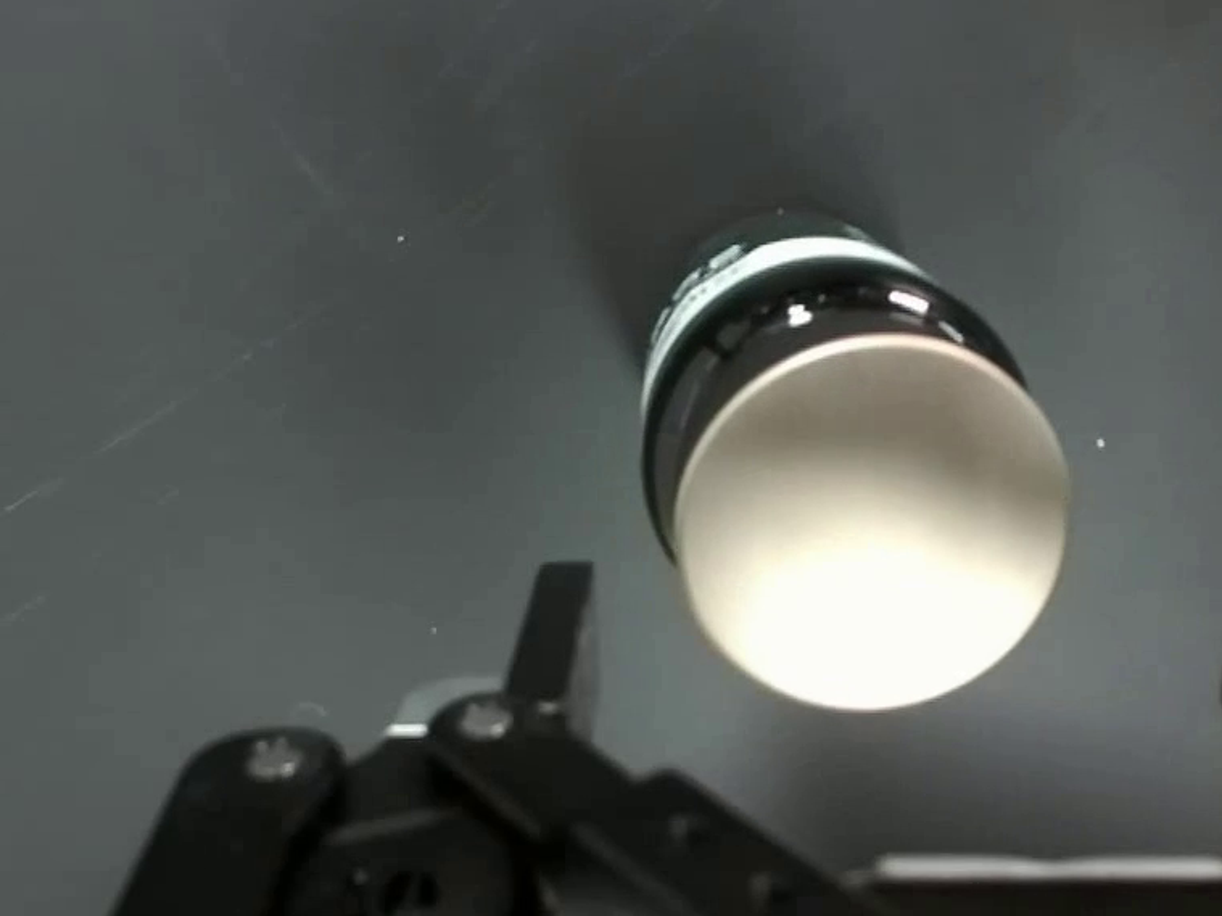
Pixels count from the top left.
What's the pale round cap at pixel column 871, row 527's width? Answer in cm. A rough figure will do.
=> 5 cm
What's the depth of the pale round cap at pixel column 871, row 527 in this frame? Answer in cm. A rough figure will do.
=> 16 cm
